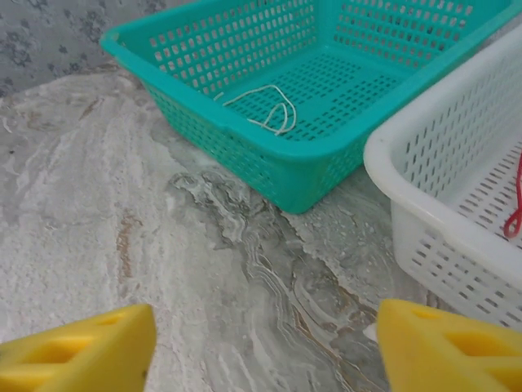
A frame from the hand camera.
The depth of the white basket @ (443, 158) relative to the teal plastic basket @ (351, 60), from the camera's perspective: closer.
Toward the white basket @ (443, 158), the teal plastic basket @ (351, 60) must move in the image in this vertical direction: down.
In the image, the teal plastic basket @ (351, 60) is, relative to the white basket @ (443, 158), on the left.
